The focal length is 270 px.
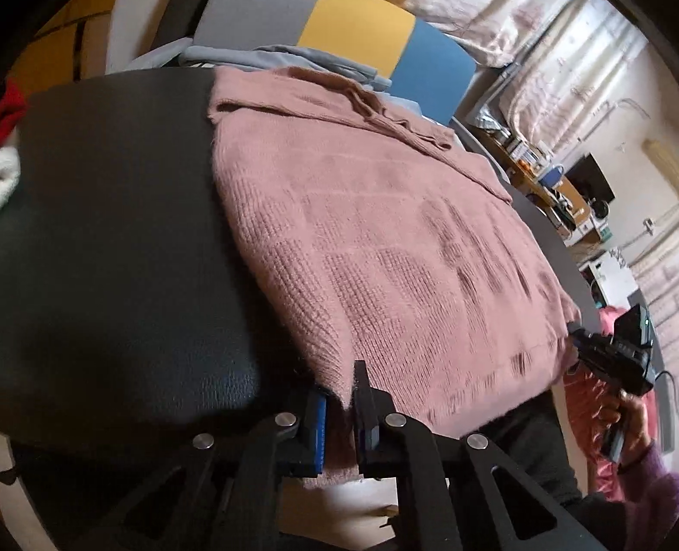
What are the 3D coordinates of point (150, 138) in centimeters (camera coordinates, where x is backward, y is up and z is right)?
(-19.7, 14.8, -19.5)

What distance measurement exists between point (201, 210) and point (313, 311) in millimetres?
127

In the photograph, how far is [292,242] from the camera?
0.14m

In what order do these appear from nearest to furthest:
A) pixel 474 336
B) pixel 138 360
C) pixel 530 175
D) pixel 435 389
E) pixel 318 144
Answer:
pixel 138 360
pixel 435 389
pixel 474 336
pixel 318 144
pixel 530 175

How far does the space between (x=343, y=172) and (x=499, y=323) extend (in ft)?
0.64

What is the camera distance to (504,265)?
0.26 meters

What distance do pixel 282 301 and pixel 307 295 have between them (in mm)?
13

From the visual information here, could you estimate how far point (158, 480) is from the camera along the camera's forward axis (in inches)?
1.60

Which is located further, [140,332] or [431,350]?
[431,350]

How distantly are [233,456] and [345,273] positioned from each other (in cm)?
11.6

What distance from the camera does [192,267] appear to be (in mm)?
149

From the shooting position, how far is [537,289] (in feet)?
0.93

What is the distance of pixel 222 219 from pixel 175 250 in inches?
1.65

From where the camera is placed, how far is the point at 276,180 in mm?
185

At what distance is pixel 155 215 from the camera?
157mm

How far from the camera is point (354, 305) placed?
5.73 inches

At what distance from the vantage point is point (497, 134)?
119.7 centimetres

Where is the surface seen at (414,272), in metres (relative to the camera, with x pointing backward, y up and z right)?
(-0.182, 0.002, 0.053)

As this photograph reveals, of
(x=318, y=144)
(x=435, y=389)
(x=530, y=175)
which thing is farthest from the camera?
(x=530, y=175)

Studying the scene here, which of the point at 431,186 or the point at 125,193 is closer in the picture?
the point at 125,193

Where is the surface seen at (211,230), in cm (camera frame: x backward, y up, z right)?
(-16.8, 3.2, -8.8)

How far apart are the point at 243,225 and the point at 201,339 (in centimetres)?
6.8

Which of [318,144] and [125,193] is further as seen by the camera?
[318,144]
